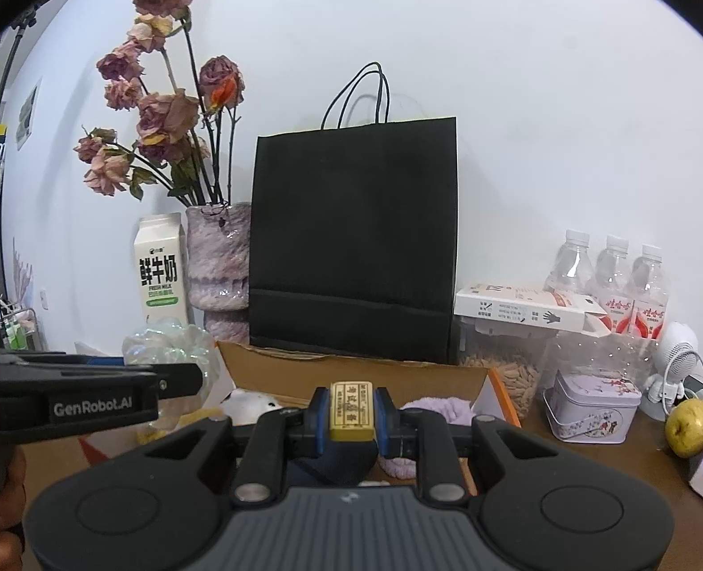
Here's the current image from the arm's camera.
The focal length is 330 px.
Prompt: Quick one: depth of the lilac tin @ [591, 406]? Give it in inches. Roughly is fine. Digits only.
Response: 10

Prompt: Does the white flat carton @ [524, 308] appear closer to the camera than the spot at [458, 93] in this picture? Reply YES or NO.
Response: YES.

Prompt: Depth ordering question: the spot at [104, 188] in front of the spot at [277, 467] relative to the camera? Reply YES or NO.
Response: NO.

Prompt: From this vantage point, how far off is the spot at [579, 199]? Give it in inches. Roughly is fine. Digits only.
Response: 14

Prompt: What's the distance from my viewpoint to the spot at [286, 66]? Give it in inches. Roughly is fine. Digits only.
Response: 18

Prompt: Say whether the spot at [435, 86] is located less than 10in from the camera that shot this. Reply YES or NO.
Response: NO.

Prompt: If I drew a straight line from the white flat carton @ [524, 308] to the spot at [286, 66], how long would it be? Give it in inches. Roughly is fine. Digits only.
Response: 20

